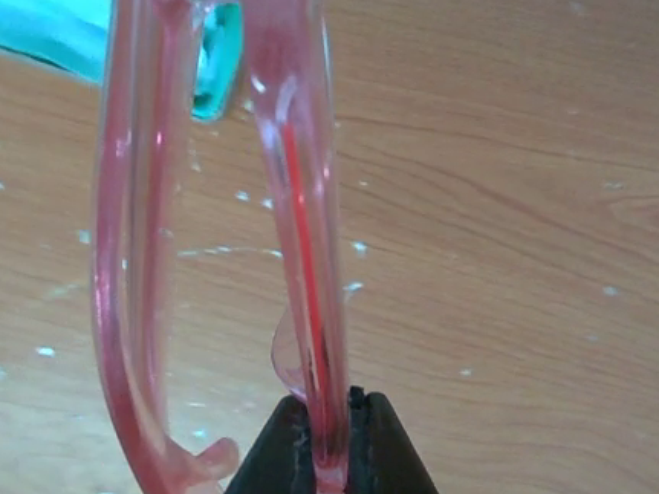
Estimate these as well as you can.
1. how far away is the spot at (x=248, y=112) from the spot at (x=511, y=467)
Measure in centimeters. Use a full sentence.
Between the spot at (x=511, y=467) and the spot at (x=248, y=112), the distance is 20.2 cm.
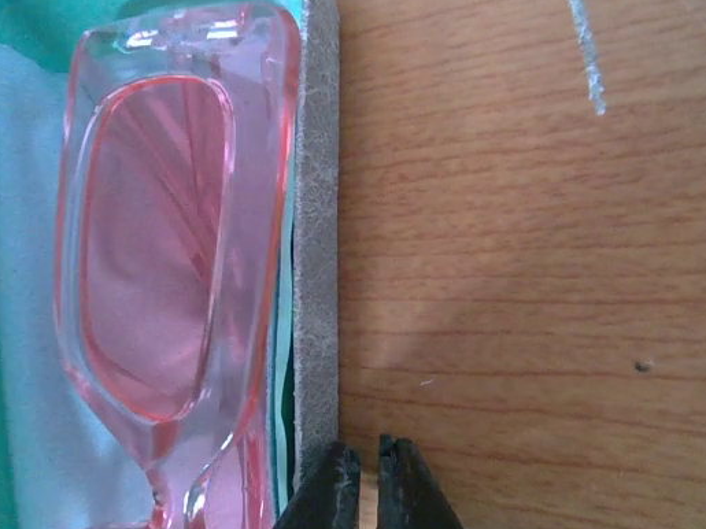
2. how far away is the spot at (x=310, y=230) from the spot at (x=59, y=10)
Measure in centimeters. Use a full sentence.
Between the spot at (x=59, y=10) and the spot at (x=310, y=230), the distance is 7.2 cm.
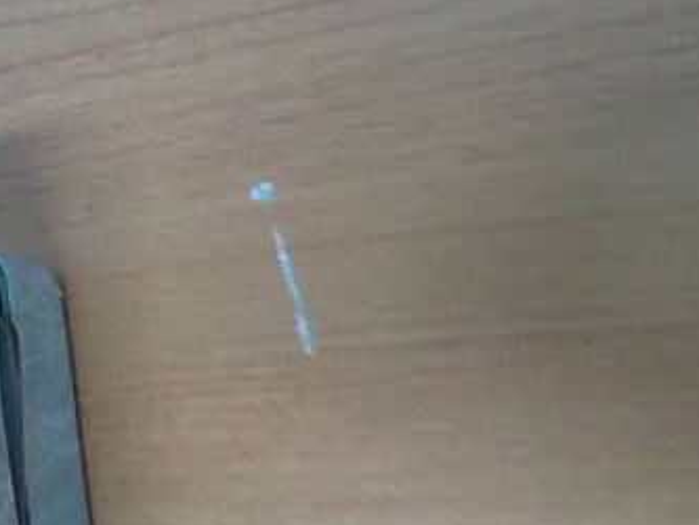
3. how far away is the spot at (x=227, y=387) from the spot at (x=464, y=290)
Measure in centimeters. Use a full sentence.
Between the spot at (x=464, y=290) and the spot at (x=227, y=387), the distance is 4.8 cm.
